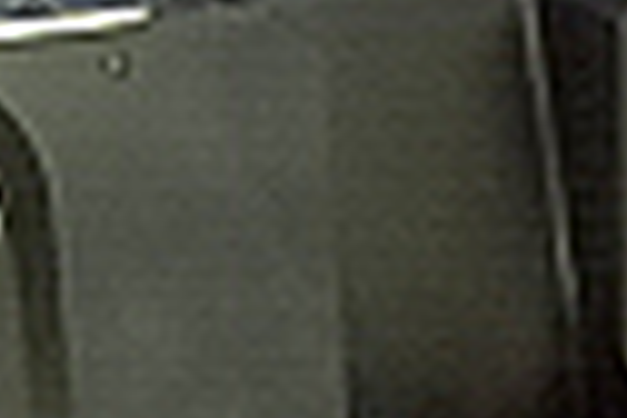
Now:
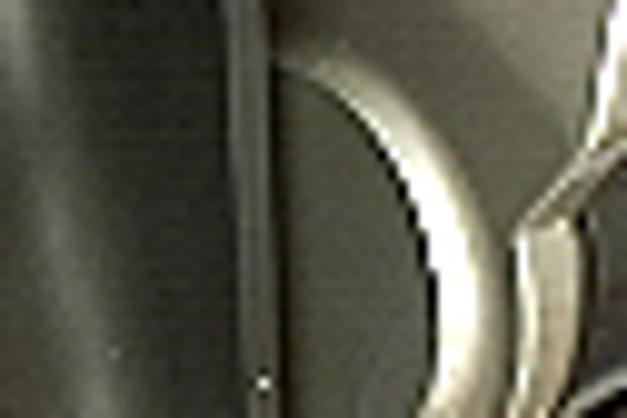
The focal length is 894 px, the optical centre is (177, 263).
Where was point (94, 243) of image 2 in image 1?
out of view
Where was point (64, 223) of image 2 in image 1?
out of view
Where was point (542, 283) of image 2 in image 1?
out of view
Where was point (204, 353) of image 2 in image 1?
out of view
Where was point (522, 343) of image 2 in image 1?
out of view
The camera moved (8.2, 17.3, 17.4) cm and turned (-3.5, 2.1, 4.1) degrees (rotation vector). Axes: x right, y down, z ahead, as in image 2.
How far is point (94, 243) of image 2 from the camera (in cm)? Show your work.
Match in image 1: out of view, so can't triangulate
Depth by eye: about 21.8 cm
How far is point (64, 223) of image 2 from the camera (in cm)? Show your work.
Match in image 1: out of view, so can't triangulate
Depth by eye: about 21.6 cm
